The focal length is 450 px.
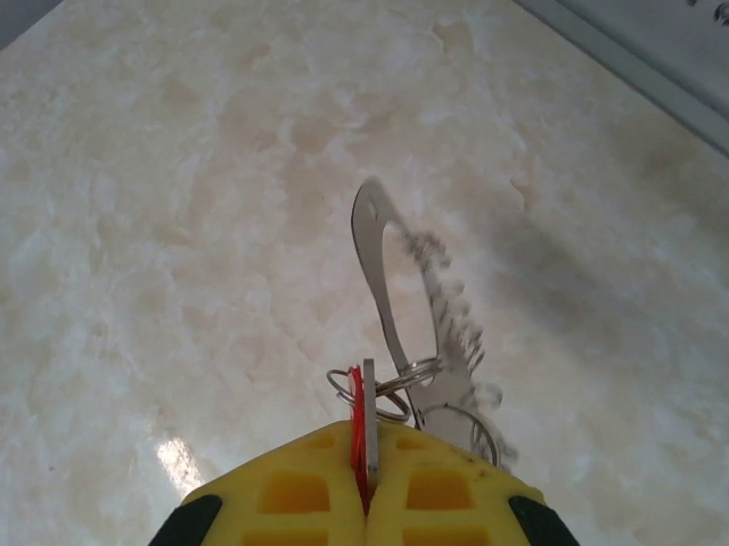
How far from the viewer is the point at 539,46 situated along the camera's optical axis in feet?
1.157

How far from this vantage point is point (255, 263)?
355 millimetres

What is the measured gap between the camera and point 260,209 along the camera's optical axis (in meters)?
0.367

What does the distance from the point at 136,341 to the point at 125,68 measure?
28.0 cm

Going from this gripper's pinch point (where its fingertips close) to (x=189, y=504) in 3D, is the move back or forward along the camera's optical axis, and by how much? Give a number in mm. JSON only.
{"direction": "back", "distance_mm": 31}

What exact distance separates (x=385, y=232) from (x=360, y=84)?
0.137 meters

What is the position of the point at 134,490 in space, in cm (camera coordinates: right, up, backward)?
(-16.9, -15.7, -32.7)

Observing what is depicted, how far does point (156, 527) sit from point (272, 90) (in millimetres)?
361

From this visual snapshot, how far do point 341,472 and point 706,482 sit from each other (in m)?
0.288

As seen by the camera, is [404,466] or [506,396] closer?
[404,466]

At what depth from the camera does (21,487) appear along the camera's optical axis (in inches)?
13.64

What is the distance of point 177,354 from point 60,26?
0.404 m

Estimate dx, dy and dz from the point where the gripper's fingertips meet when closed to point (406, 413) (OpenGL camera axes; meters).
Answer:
(0.027, -0.054, -0.202)

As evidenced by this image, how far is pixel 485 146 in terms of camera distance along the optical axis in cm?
34.0

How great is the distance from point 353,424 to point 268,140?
34.5 centimetres

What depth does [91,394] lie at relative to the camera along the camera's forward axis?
0.356 meters

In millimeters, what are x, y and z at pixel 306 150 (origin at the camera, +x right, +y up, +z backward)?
(-48, 106, -373)

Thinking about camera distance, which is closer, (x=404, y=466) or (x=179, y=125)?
(x=404, y=466)

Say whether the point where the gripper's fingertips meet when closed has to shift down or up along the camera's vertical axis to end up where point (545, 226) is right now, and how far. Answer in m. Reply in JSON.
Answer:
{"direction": "up", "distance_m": 0.071}

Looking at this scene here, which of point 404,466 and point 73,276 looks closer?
point 404,466

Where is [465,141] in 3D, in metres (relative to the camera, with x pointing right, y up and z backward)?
(0.077, 0.105, -0.344)

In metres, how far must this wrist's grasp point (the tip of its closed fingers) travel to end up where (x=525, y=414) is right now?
0.224

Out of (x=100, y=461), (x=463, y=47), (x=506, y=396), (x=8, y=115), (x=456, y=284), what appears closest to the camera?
(x=506, y=396)

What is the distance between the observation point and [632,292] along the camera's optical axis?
0.291 m

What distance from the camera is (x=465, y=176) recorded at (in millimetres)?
337

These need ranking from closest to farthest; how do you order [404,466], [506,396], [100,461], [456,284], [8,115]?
[404,466]
[506,396]
[456,284]
[100,461]
[8,115]

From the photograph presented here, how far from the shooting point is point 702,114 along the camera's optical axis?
315 millimetres
